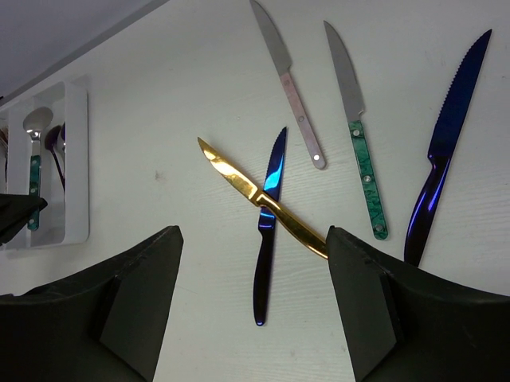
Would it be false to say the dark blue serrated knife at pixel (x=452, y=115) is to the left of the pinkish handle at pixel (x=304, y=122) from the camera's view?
yes

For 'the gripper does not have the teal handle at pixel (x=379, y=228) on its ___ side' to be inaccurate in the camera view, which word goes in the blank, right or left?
right

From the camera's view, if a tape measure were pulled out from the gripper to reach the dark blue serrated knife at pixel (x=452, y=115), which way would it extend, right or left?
right

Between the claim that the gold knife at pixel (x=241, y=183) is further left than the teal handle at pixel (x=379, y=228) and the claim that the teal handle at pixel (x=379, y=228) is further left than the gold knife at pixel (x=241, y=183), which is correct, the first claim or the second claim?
the first claim

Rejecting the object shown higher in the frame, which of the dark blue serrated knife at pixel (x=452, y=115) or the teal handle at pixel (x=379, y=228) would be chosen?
the teal handle

